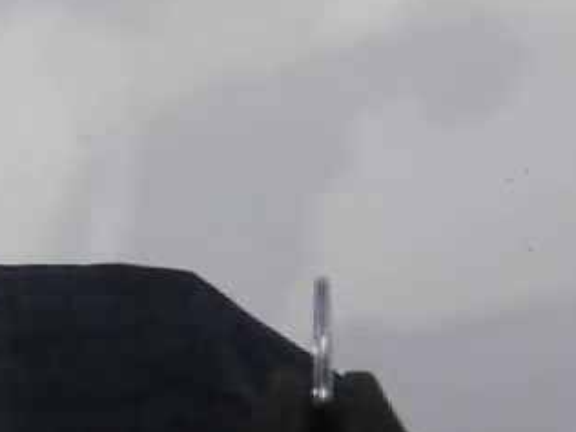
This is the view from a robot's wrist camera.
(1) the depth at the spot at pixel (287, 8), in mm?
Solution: 467 millimetres
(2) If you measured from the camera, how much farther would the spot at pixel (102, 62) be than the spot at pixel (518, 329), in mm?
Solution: 163 millimetres
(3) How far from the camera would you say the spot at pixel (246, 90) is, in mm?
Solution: 443 millimetres
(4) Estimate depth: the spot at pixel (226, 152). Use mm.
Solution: 423 millimetres
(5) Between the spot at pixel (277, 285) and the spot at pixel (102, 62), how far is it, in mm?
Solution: 188 millimetres
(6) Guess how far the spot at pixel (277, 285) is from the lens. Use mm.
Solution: 370 millimetres
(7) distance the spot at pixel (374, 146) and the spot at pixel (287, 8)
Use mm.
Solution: 111 millimetres
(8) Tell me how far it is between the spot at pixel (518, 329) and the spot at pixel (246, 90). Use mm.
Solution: 188 millimetres
